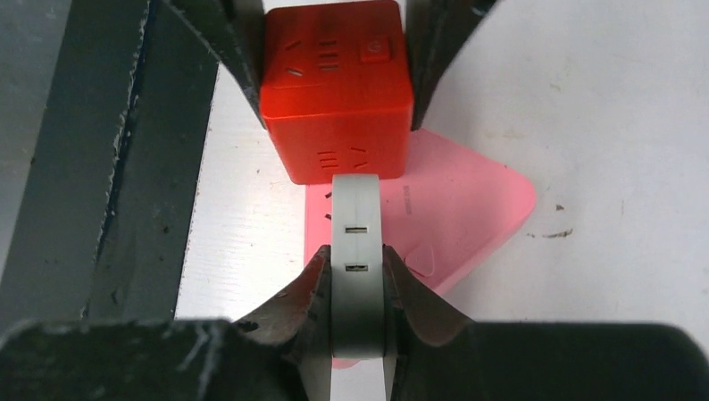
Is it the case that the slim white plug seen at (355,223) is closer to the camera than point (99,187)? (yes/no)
Yes
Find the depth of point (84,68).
285 mm
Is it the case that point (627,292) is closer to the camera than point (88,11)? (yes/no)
Yes
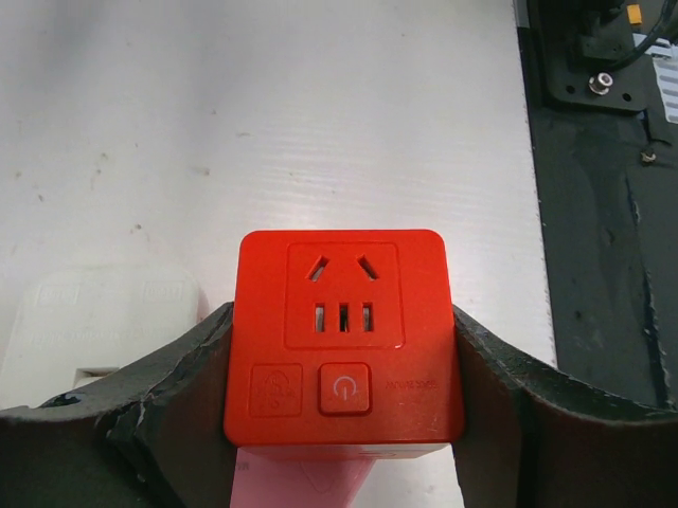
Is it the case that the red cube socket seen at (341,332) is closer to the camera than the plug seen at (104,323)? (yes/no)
Yes
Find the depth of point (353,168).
251 mm
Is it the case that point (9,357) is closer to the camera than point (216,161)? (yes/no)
Yes
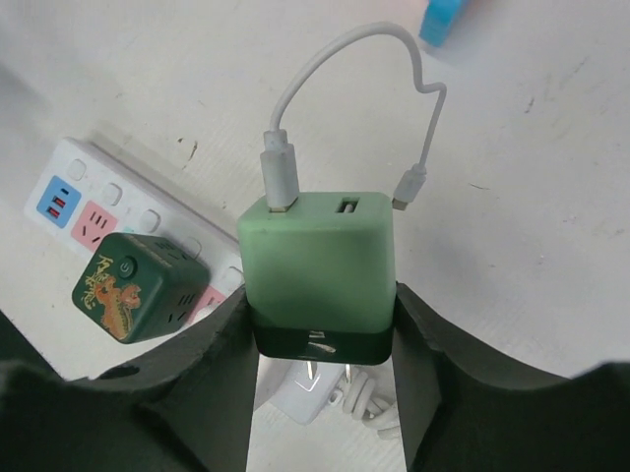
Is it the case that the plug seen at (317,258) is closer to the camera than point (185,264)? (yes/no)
Yes
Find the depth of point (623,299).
273 mm
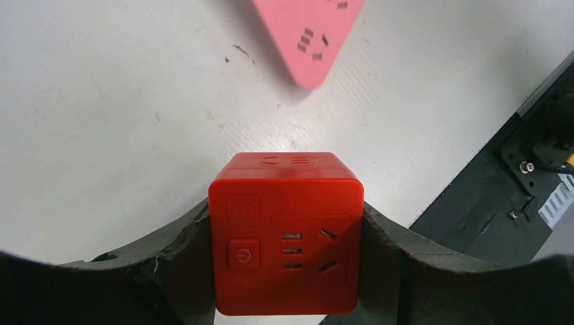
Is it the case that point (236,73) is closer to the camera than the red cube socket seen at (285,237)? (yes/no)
No
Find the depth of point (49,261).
217 mm
